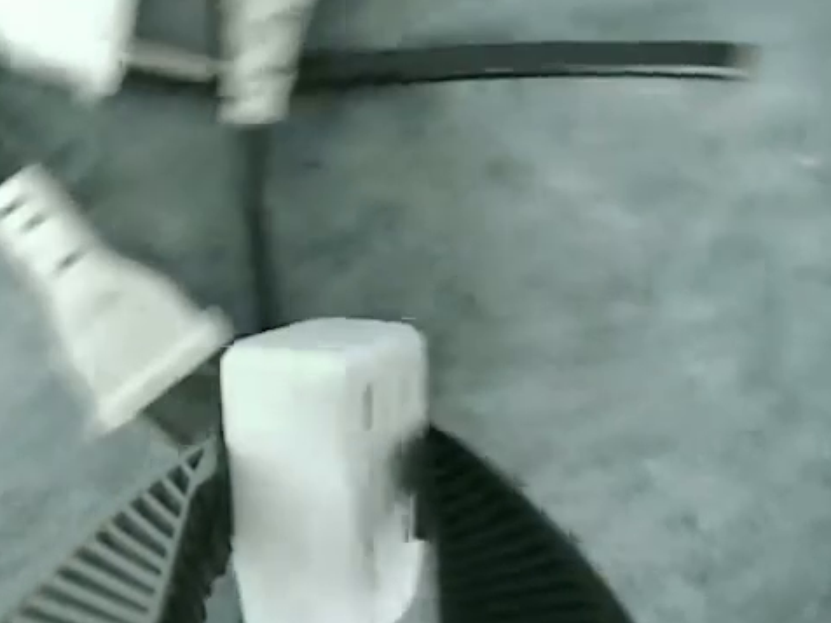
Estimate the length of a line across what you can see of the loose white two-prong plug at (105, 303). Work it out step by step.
Actual size ≈ 4.2 cm
Endpoints: (7, 178), (171, 386)
Size in the image = √((171 − 7)² + (386 − 178)²) = 265 px
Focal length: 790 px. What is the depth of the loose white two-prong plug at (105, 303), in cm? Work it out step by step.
Depth = focal length × actual size ÷ size in the image = 790 × 4.2 ÷ 265 = 12.5 cm
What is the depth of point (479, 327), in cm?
13.2
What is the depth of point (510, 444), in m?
0.136
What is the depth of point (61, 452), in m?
0.131
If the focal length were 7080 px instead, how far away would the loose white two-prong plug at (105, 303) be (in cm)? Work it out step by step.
Depth = focal length × actual size ÷ size in the image = 7080 × 4.2 ÷ 265 = 112.2 cm
